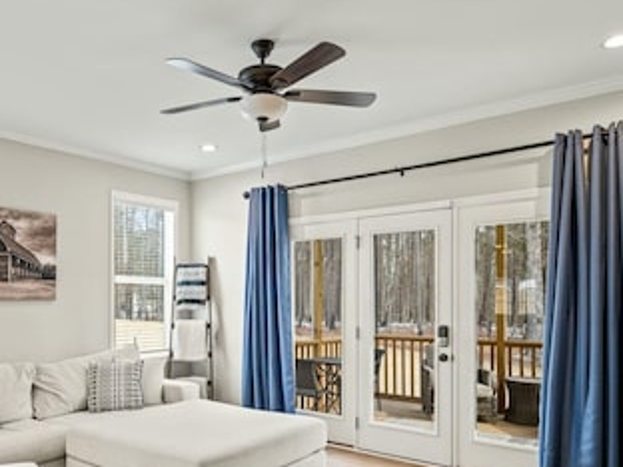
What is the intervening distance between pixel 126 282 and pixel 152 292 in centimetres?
39

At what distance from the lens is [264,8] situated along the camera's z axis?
2.88 meters

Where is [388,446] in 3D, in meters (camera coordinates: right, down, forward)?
(0.63, 1.80, 4.76)

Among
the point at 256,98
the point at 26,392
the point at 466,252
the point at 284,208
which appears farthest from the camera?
the point at 284,208

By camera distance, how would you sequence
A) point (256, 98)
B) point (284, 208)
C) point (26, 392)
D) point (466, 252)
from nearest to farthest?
point (256, 98)
point (26, 392)
point (466, 252)
point (284, 208)

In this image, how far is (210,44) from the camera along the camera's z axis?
321 centimetres

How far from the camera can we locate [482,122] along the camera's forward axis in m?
4.61

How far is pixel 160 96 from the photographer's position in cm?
393

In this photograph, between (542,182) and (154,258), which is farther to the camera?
(154,258)

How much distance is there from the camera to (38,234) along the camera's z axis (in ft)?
15.1

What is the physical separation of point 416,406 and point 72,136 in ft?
12.1

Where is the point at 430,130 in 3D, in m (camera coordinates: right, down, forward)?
(0.89, -0.79, 4.82)

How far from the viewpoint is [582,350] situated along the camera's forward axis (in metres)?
3.86

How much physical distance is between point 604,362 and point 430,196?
1715mm

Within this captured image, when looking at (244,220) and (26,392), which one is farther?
(244,220)

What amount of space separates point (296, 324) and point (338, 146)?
1.68 metres

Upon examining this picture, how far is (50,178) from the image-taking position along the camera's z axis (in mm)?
4790

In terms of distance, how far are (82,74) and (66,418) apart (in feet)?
7.93

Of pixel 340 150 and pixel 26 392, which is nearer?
pixel 26 392

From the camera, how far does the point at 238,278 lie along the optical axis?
19.0ft

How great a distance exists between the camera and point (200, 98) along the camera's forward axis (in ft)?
13.1

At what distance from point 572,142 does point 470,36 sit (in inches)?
48.1

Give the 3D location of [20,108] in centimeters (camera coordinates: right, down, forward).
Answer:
(-215, -92, 402)
